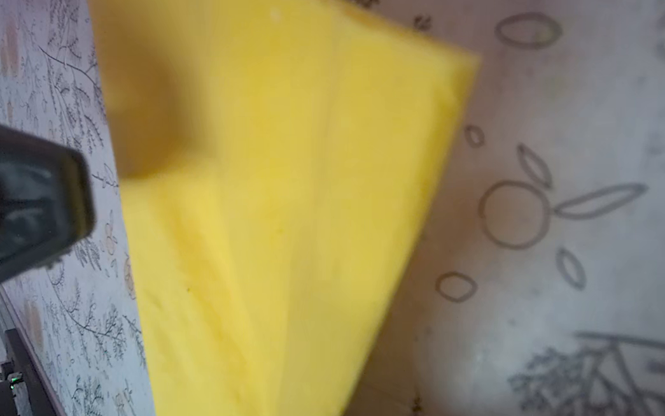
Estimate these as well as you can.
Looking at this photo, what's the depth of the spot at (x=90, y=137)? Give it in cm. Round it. 18 cm
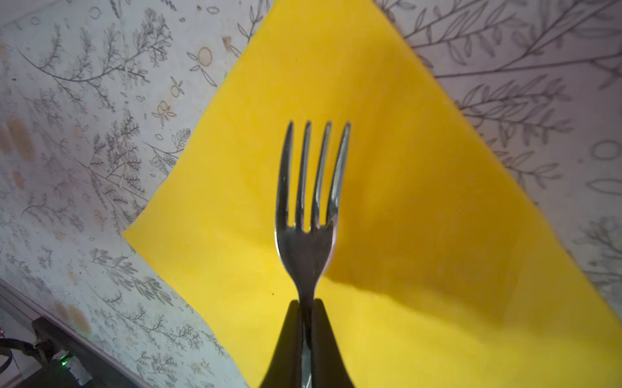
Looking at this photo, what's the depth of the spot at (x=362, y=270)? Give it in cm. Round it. 10 cm
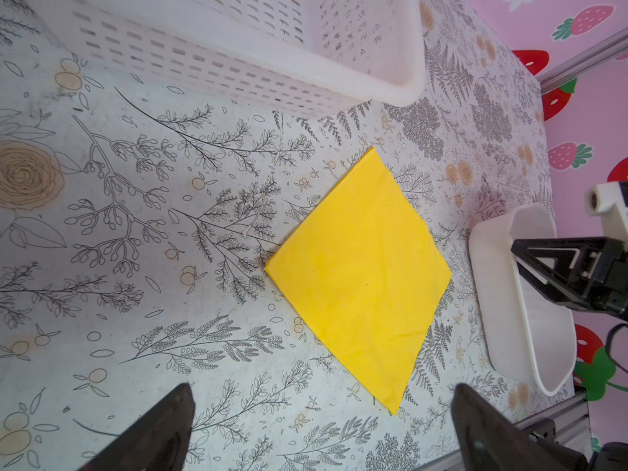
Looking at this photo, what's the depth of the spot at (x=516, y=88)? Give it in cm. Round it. 58 cm
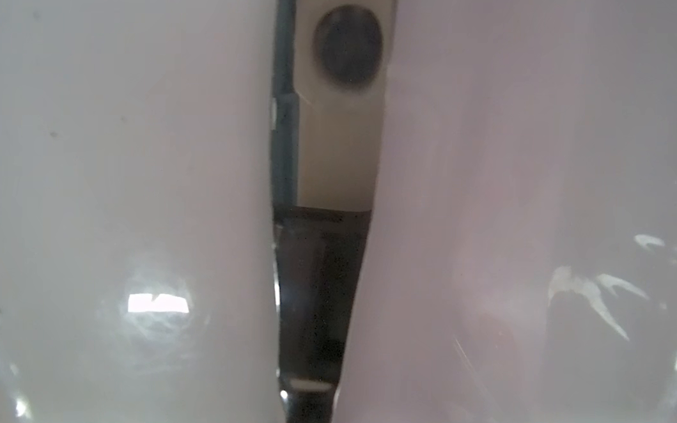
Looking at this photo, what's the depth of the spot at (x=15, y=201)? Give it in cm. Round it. 6 cm
